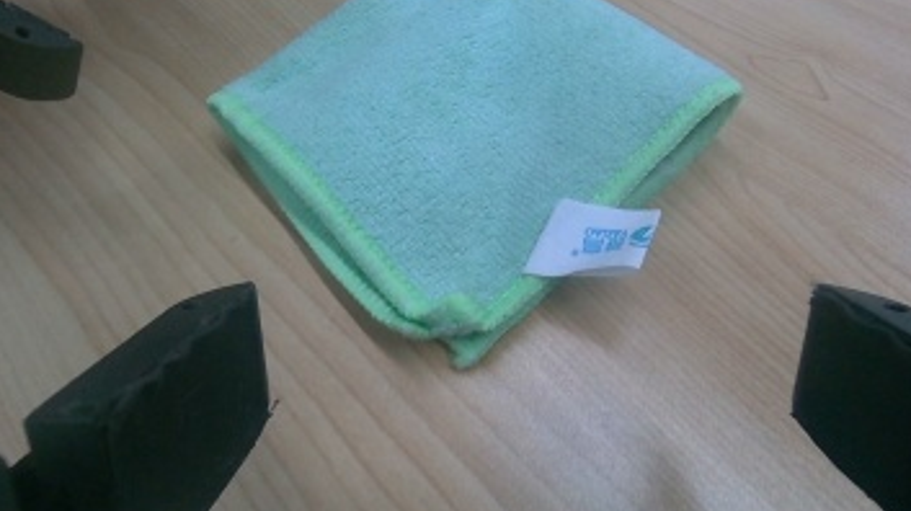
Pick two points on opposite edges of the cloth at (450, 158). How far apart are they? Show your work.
Physical size ≈ 12.2 cm
Opposite edges: (313, 255), (642, 24)
Apparent size = √((642 - 313)² + (255 - 24)²) = 402 px
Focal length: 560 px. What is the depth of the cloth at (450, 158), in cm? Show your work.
Depth = focal length · physical size / apparent size = 560 · 12.2 / 402 = 17.0 cm
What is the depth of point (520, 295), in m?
0.15
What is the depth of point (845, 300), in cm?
8.2
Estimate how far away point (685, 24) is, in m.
0.22
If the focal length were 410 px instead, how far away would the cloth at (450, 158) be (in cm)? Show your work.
Depth = focal length · physical size / apparent size = 410 · 12.2 / 402 = 12.4 cm
